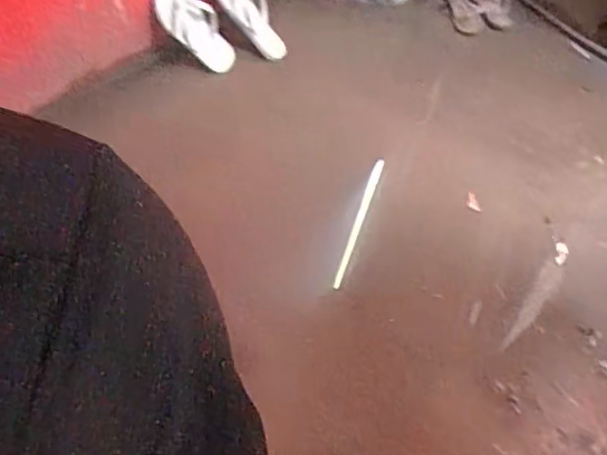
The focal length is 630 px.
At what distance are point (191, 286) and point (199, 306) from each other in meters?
0.012

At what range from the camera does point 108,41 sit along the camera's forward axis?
4.145ft

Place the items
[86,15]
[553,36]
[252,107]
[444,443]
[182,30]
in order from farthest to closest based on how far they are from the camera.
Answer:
[553,36] → [252,107] → [182,30] → [86,15] → [444,443]

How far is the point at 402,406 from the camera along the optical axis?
1.035 meters

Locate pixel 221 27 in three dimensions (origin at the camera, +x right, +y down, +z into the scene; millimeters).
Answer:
(-182, -443, 1380)

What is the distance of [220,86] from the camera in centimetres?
145.1

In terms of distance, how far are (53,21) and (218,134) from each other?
509 millimetres

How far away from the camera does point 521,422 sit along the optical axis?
1.024m

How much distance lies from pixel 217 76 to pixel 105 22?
287 millimetres

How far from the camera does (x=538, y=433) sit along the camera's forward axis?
1012 millimetres

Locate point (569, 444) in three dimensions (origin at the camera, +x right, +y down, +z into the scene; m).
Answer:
(0.420, 0.342, 1.003)

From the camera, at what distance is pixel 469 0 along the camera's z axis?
183.8cm

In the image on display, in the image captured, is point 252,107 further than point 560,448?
Yes

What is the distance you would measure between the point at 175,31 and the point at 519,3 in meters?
1.047

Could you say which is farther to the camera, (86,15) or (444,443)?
(86,15)

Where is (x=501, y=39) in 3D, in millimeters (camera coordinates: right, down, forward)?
(589, -560, 1877)

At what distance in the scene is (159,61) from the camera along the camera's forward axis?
54.12 inches

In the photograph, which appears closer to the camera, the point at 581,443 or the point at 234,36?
the point at 581,443

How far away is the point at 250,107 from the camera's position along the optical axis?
150.0 centimetres

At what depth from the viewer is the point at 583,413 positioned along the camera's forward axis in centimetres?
104.4

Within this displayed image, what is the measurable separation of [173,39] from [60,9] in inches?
11.45

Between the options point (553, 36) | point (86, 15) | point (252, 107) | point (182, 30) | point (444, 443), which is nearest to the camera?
point (444, 443)
